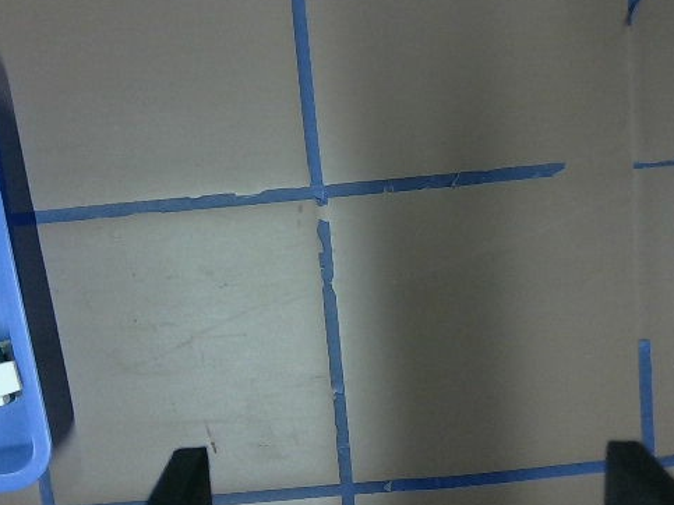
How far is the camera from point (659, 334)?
0.496m

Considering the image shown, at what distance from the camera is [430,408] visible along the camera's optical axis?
51.1 cm

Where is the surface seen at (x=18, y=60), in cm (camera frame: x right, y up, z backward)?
(-23.4, 14.1, -47.6)

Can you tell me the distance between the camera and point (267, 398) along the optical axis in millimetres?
513

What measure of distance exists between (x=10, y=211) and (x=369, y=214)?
271mm

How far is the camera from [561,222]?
48.4 centimetres

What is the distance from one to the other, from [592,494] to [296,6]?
442 mm

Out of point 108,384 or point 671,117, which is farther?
point 108,384

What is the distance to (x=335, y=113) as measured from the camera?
0.476 meters

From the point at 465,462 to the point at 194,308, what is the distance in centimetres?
24.5

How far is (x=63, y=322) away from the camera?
0.507 meters

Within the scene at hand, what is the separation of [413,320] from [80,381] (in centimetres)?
26.4

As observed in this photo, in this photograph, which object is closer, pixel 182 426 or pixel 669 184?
pixel 669 184

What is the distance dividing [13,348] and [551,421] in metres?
0.410

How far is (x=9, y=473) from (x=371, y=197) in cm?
33.9

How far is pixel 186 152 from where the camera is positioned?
0.483 metres

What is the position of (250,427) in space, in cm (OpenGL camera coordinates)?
(-6.8, -13.8, -51.7)

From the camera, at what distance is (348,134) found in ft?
1.569

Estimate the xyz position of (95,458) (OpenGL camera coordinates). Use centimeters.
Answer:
(-19.1, -16.3, -52.5)

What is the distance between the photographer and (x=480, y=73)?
1.536 ft
